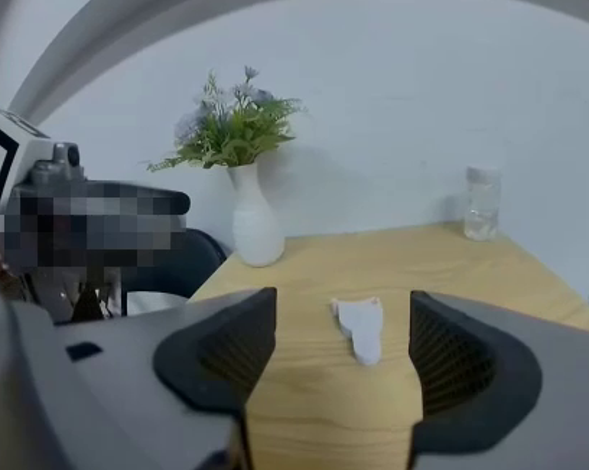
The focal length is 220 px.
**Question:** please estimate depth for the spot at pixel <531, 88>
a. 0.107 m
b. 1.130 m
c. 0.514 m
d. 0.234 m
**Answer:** d.

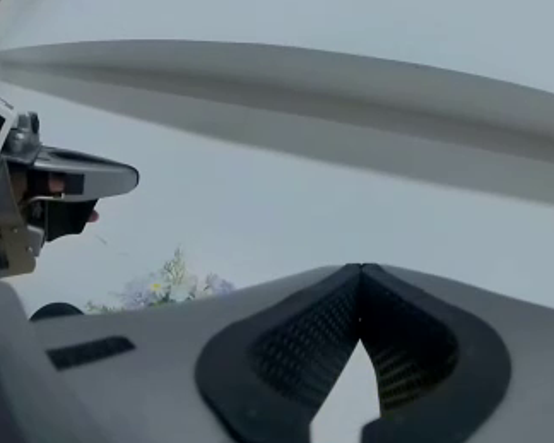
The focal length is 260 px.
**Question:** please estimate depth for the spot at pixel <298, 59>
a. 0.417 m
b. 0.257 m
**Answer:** a.

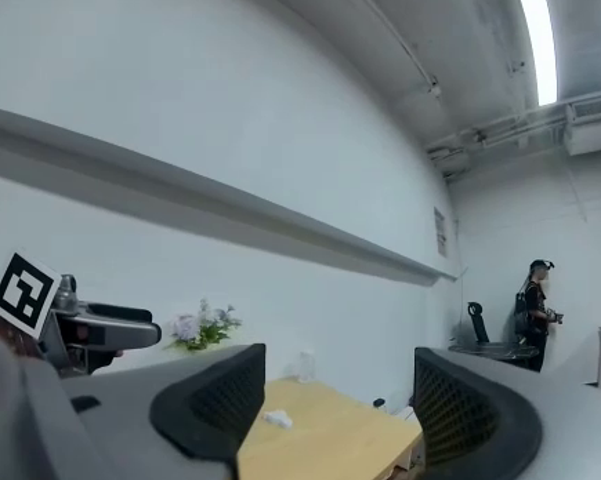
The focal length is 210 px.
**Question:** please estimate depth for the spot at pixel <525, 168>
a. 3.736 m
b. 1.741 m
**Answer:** b.

